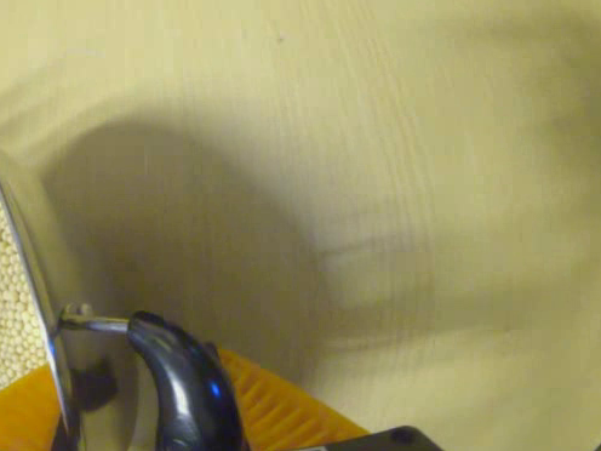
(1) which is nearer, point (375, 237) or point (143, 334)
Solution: Should be point (143, 334).
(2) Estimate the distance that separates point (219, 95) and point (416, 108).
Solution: roughly 94 mm
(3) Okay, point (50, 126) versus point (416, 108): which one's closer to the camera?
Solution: I'd say point (416, 108).
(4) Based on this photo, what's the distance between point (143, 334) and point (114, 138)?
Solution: I'd say 145 mm.
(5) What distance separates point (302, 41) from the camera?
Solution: 167 mm.
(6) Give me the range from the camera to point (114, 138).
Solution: 190 mm from the camera.
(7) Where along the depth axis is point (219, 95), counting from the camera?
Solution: I'd say 177 mm.
